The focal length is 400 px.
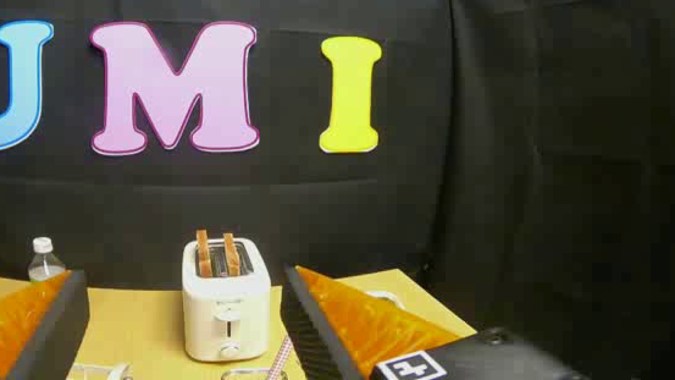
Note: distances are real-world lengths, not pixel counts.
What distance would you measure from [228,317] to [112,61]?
601 millimetres

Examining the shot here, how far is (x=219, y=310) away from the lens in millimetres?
502

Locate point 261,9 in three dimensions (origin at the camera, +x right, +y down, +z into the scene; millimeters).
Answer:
(-147, -454, 788)

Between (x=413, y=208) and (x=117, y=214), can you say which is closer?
(x=117, y=214)

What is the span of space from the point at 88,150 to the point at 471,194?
95.4 cm

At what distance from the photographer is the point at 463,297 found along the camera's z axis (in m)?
1.07

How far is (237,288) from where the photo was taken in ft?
1.72

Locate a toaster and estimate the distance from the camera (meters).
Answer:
[227, 314], 0.505 meters

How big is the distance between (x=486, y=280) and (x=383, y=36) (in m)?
0.78

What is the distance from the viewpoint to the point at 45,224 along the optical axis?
0.68 meters

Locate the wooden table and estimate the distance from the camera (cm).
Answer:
[158,340], 58.1 cm

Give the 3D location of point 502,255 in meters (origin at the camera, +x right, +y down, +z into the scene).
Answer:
(0.449, 0.213, 0.986)

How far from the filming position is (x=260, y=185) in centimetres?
87.1

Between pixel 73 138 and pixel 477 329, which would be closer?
pixel 73 138

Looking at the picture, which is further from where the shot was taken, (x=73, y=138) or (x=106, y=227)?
(x=106, y=227)

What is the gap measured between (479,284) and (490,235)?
0.504 ft

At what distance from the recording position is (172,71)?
72.7cm

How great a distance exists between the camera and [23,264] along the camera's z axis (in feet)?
2.21

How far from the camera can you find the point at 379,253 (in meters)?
1.07
